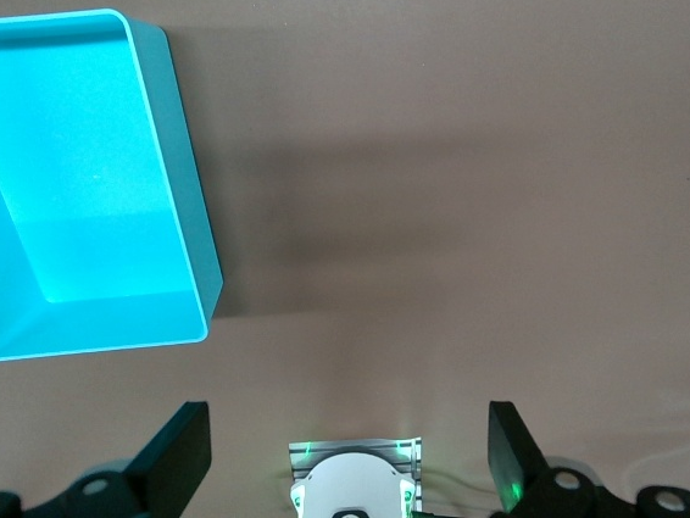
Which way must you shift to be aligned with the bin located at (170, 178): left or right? left
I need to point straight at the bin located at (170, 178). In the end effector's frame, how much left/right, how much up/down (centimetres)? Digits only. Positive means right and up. -17.8, 8.6
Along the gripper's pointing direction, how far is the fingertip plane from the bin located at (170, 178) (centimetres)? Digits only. 26.5
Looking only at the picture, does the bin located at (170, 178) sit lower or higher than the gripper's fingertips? higher
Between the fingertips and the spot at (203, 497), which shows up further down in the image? the spot at (203, 497)
